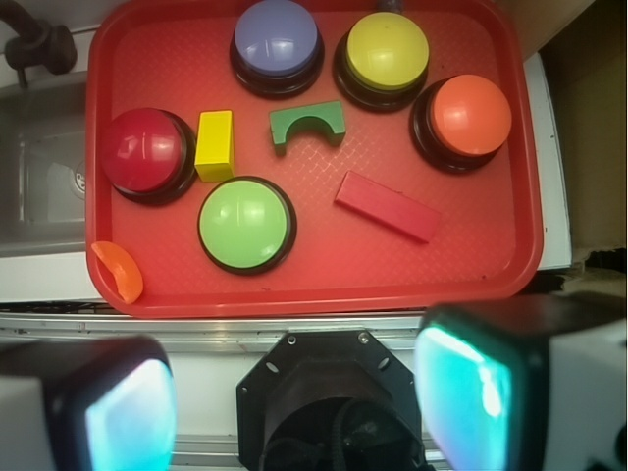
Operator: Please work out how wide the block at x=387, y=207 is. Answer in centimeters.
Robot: 3.0 centimeters
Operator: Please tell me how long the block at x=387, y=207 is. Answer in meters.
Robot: 0.092 meters
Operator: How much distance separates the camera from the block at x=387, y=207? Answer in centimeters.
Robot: 27.6 centimeters
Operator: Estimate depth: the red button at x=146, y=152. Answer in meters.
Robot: 0.261 meters
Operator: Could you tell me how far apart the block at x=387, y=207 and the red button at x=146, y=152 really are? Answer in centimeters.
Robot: 20.6 centimeters
